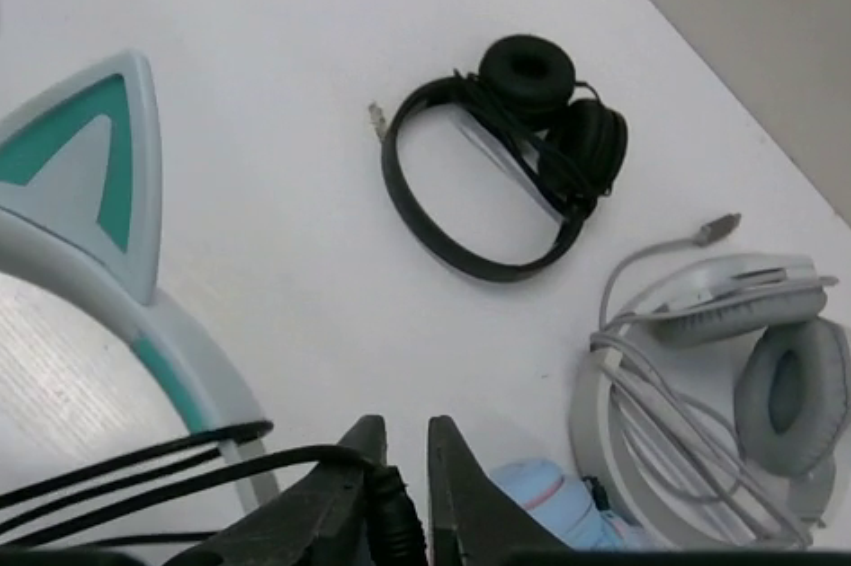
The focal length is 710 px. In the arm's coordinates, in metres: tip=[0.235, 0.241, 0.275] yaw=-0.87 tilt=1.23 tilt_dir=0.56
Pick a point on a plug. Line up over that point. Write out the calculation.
Plug: at (403, 561)
Where the gripper would land: (253, 524)
Gap right in the image ~ -0.008 m, after correcting for the viewing angle (in raw pixels, the point is right of the landing spot)
Gap up in the image ~ -0.027 m
Image right, in the arm's axes = (cos(yaw), sin(yaw)) = (cos(-0.87), sin(-0.87)) = (0.645, -0.764)
Image up, in the arm's axes = (-sin(yaw), cos(yaw)) = (0.764, 0.645)
Move = gap right * image right + gap up * image up = -0.008 * (0.645, -0.764) + (-0.027) * (0.764, 0.645) = (-0.026, -0.011) m
Goal = tip + move = (0.235, 0.241) + (-0.026, -0.011) = (0.209, 0.230) m
Distance to move = sqrt((-0.026)**2 + (-0.011)**2) = 0.028 m
Lined up before the move (within 0.02 m)? 0.028 >= 0.02, so no
